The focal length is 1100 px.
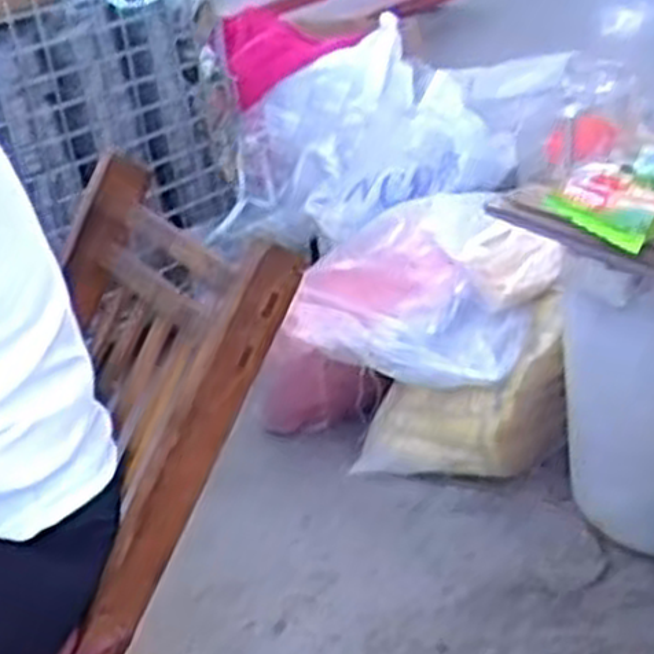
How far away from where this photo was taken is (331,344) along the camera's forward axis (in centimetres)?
157.7

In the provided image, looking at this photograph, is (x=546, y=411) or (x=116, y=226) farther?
(x=546, y=411)

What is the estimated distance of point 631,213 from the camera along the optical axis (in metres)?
1.144

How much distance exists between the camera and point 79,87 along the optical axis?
1748mm

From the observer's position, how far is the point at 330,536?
5.002 ft

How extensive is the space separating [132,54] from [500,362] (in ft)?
2.611

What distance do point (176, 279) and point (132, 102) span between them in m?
0.890

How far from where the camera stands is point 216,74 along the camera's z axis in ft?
6.214

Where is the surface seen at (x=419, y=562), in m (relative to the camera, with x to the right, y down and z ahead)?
(0.124, 0.315, 1.459)

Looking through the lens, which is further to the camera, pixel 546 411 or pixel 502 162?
pixel 502 162

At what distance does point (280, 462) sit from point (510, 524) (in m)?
0.390

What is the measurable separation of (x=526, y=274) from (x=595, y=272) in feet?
0.968

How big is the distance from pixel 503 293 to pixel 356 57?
739mm

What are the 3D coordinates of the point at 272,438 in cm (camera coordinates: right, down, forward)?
(-8.6, 17.8, 175.0)

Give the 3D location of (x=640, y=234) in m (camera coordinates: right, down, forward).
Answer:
(0.322, -0.095, 1.131)

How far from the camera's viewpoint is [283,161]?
2.012m

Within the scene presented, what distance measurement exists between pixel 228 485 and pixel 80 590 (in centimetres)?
78.7

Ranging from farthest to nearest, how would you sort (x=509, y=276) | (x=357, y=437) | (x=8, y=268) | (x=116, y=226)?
1. (x=357, y=437)
2. (x=509, y=276)
3. (x=116, y=226)
4. (x=8, y=268)

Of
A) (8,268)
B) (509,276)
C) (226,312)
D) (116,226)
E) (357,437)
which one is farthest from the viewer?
(357,437)

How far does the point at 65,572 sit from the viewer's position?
877 mm

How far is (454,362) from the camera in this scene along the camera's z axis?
1.463 m

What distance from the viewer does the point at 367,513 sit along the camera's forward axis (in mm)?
1566
